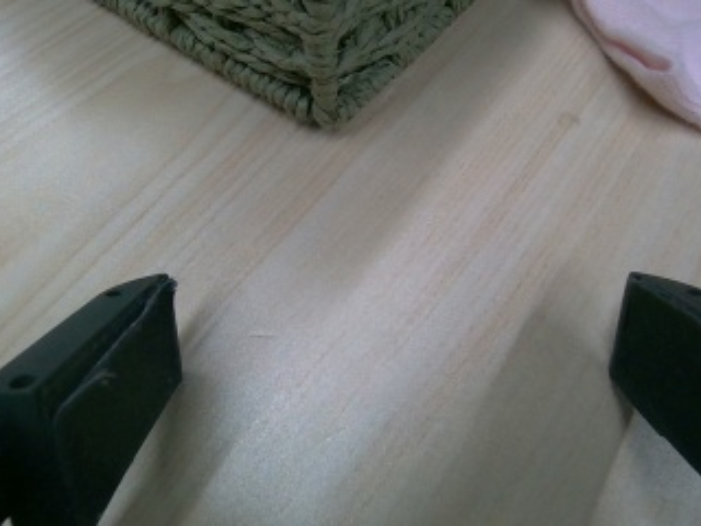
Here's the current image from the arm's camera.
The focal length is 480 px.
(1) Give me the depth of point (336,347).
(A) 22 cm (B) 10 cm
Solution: B
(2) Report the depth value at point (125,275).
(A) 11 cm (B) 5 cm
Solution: A
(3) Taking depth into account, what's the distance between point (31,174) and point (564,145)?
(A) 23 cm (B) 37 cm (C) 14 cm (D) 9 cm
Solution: C
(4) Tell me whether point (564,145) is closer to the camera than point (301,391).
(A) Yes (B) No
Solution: B
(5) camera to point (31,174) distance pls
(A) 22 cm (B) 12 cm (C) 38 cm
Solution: B
